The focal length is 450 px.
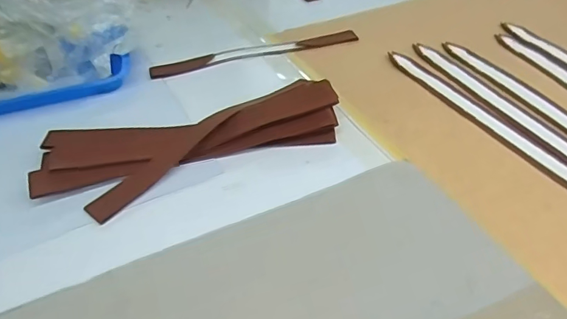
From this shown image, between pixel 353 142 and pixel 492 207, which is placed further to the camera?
pixel 353 142

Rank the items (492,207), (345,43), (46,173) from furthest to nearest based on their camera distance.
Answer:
(345,43) → (46,173) → (492,207)

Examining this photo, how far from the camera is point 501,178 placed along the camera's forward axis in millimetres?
499

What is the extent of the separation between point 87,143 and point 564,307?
52.9 centimetres

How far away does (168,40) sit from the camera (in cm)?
84.0

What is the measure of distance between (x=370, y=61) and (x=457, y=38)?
173 millimetres

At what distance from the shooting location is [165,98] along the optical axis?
0.714 meters

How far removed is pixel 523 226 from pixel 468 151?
0.119 metres

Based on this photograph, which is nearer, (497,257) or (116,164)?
(497,257)

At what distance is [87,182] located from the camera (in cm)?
52.8

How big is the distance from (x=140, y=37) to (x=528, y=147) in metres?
0.687

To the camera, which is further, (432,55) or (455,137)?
(432,55)

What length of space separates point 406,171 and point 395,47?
0.344m

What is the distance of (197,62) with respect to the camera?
763 mm

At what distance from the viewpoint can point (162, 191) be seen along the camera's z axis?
52.7 centimetres

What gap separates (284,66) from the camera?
73.2cm

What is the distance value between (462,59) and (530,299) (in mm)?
430

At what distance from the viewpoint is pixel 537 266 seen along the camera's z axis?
409 millimetres

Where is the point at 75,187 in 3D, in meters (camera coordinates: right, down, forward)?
(-0.241, 0.033, 0.523)

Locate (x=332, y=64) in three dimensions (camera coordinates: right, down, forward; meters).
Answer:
(0.078, -0.152, 0.723)

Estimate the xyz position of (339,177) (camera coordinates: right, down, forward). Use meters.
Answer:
(0.065, 0.021, 0.529)

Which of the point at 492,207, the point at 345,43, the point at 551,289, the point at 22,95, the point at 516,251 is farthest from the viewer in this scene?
the point at 345,43

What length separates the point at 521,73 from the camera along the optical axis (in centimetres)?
66.1
